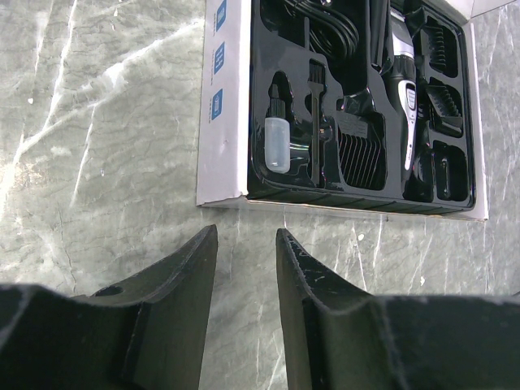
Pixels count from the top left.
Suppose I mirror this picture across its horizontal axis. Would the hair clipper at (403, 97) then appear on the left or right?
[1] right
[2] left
[1]
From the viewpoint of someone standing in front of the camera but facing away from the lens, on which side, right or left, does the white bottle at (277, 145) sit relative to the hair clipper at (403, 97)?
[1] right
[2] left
[2]
